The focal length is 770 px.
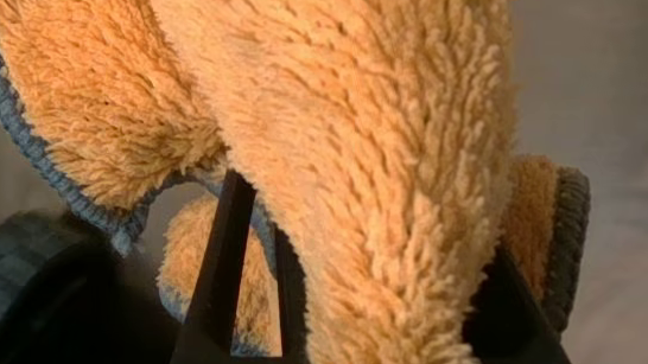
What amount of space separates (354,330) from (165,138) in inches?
1.99

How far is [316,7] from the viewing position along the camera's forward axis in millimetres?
74

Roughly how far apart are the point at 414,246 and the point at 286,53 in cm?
2.2

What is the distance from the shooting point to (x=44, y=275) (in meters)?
0.47

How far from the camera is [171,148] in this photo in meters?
0.11

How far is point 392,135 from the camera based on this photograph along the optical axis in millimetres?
71

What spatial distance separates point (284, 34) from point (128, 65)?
3.9cm

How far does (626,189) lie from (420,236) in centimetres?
28.7

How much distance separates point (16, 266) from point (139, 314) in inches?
4.49

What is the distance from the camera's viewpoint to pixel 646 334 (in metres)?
0.37

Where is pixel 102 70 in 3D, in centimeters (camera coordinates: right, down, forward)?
(-3.1, -1.6, 10.6)

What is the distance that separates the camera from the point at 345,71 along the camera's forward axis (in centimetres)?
7.3

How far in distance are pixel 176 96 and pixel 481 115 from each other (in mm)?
50

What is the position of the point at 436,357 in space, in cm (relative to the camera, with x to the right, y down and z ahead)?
(1.0, 1.6, 7.3)

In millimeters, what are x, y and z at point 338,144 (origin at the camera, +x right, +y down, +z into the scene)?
(1, -4, 73)

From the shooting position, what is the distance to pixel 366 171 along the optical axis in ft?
0.24

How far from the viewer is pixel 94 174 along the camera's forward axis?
113 millimetres

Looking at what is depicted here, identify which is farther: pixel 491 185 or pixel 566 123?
pixel 566 123

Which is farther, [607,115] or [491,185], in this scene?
[607,115]

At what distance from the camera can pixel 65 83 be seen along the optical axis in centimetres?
10.7
